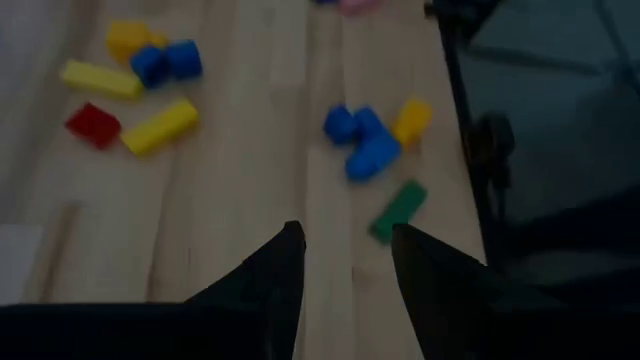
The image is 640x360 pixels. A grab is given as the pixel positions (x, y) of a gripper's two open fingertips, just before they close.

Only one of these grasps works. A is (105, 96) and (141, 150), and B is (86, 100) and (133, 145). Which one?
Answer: B

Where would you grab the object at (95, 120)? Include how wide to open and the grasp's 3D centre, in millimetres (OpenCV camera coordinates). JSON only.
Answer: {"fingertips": [[77, 105], [116, 158]], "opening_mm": 75, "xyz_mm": [-224, -51, 318]}

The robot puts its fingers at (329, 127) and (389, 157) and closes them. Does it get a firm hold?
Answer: No

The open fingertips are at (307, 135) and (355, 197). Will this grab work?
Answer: No

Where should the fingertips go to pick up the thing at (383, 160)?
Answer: [[332, 174], [404, 166]]

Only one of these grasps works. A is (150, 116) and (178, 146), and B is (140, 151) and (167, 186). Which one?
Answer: A

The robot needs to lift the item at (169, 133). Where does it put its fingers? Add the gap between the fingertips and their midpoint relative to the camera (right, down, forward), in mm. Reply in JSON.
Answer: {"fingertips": [[122, 151], [202, 114]], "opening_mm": 87, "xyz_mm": [-163, -52, 334]}

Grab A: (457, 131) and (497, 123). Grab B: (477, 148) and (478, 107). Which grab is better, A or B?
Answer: A

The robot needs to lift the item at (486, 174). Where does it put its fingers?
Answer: [[473, 119], [500, 177]]

